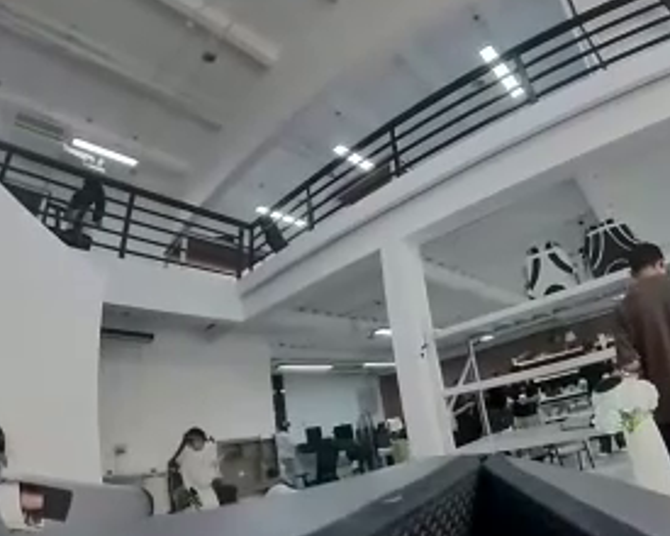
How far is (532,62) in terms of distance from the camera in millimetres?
2352

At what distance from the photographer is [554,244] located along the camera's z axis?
2077mm

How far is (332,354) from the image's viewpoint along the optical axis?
19.931 feet

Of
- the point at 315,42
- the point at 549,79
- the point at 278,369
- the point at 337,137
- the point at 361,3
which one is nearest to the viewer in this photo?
the point at 549,79

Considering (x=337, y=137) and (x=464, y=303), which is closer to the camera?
(x=464, y=303)

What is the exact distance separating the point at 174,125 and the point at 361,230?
5469 mm

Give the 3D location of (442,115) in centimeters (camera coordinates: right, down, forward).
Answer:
(85.8, -134.6, 301.1)

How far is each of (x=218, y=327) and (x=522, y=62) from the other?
4997 millimetres

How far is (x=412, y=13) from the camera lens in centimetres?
365.3

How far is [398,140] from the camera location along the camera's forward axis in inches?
130.96

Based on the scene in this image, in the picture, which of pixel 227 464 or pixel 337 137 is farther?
pixel 337 137

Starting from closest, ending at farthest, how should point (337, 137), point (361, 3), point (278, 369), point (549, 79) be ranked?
point (549, 79) → point (361, 3) → point (278, 369) → point (337, 137)

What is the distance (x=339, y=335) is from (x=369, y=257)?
2.69 meters

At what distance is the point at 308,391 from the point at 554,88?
5264 mm

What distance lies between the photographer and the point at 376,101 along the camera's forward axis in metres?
6.02

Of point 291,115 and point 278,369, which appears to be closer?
point 291,115

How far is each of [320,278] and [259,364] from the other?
273.5 centimetres

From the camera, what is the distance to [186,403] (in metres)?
4.97

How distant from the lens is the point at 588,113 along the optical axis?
1778 mm

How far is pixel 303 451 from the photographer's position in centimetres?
529.5

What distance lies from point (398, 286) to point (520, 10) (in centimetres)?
441.5

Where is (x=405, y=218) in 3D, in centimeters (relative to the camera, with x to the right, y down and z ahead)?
(52.0, -38.4, 279.3)

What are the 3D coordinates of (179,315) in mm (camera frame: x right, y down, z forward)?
(-1792, 520, 4415)
